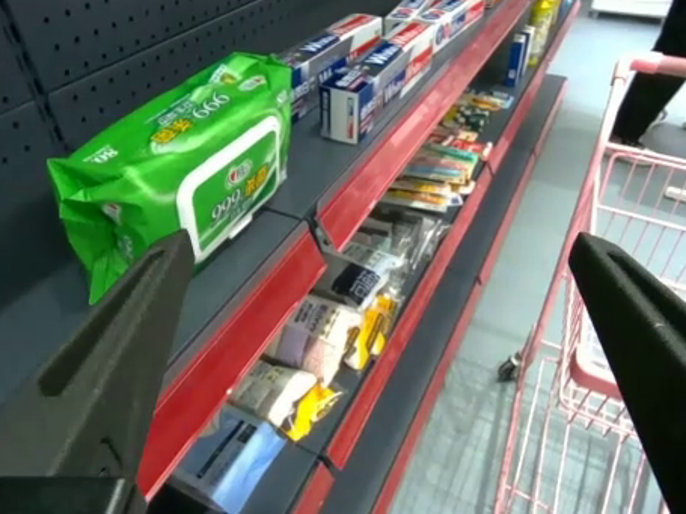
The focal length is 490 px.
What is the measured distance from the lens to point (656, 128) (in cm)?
227.5

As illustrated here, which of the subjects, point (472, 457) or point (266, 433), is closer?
point (266, 433)

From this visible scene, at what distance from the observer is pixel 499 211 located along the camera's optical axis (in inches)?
66.58

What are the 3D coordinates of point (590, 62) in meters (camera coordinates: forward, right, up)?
(2.837, 1.395, 1.096)

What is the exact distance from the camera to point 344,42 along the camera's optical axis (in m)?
0.60

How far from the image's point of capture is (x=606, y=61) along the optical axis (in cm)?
284.4

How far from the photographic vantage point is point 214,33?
72.9 centimetres

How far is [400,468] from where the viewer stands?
108.9 cm

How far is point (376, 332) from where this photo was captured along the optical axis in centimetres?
82.4

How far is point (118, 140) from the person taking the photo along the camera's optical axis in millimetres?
330

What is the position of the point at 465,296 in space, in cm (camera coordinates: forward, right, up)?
(141.4, 34.5, -11.2)

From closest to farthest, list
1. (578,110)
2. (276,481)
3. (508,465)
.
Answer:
(276,481) → (508,465) → (578,110)

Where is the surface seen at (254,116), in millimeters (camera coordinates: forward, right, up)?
(369, -65, 102)

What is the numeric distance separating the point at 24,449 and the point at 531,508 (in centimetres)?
126.5

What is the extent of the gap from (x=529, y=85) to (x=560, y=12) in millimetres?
534

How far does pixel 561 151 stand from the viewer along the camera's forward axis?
2.16 metres

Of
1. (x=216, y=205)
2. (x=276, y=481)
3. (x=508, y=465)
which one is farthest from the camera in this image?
(x=508, y=465)

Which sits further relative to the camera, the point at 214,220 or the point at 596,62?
the point at 596,62

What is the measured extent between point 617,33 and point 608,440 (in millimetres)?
2877

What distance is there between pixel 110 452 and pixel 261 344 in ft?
0.94

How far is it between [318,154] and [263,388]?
388 mm

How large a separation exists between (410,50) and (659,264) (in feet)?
4.92

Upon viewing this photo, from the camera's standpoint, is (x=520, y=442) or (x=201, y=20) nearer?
(x=201, y=20)
